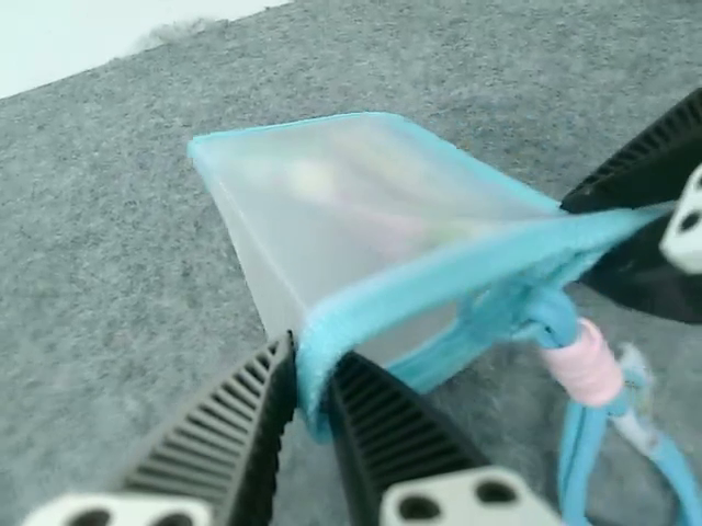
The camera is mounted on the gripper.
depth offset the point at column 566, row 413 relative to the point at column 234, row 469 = 113 mm.
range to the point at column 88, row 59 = 374 mm.
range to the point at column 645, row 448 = 185 mm.
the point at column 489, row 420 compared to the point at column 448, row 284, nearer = The point at column 448, row 284.
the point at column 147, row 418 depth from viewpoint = 211 mm.
